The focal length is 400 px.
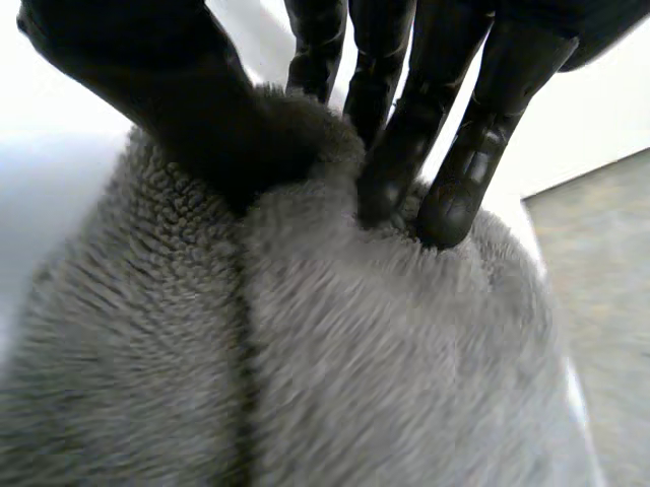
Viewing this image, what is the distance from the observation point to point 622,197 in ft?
2.331

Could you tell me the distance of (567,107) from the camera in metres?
0.666

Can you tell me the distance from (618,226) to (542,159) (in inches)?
6.81

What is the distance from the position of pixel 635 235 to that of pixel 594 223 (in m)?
0.068

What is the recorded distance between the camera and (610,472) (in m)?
0.533

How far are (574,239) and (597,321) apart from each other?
0.533 ft

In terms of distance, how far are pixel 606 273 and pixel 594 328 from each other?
99 millimetres

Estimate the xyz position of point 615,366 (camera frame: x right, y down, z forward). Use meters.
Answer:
(0.438, 0.188, 0.589)

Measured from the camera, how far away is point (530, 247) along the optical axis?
0.716 m

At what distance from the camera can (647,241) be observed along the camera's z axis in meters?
0.646

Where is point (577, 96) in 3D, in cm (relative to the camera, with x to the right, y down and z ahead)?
(42.0, -23.6, 65.0)

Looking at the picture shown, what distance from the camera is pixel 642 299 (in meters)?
0.611

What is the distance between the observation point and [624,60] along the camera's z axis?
0.599 metres

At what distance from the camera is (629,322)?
60.6 cm

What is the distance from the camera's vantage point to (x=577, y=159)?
0.744 meters

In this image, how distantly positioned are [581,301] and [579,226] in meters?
0.152

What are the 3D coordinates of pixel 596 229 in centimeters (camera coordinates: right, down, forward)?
(49.4, -1.9, 71.2)

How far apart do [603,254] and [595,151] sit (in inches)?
7.56
